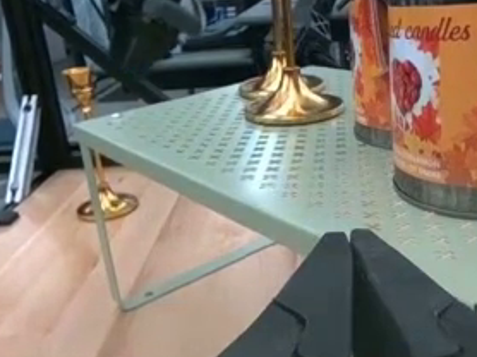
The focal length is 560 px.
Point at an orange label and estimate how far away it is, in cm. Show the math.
Pixel: (446, 38)
Opposite edges: (445, 6), (445, 182)
Apparent size = 182 - 6 = 176 px
Actual size ≈ 5.8 cm
Distance from the camera = focal length * actual size / apparent size = 560 * 5.8 / 176 = 18.5 cm
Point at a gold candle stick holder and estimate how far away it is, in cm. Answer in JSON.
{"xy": [119, 201], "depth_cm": 63.3}
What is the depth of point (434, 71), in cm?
17.6
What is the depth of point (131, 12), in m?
0.595
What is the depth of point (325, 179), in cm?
25.3
